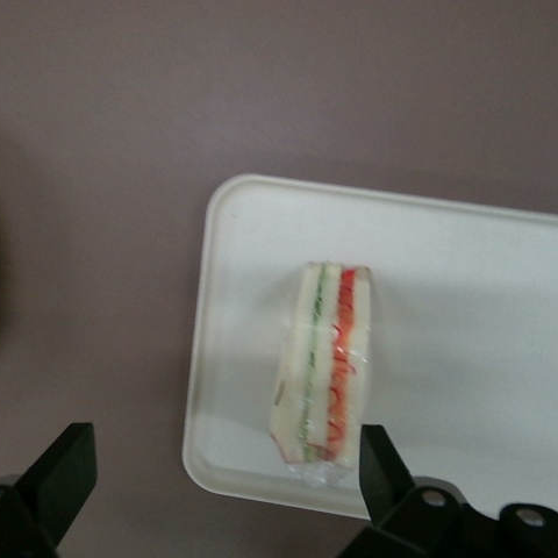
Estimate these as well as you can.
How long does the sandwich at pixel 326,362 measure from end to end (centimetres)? My estimate is 15.0 centimeters.
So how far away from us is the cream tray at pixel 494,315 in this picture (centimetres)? The depth is 34.1 centimeters.
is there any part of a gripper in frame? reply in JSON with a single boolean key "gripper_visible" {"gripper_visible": true}
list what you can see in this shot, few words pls wrapped sandwich, tray, gripper fingers, plain tabletop
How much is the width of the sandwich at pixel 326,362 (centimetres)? About 5.9 centimeters, judging by the image.
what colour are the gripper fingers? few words black
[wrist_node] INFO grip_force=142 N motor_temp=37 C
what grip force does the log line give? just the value 142 N
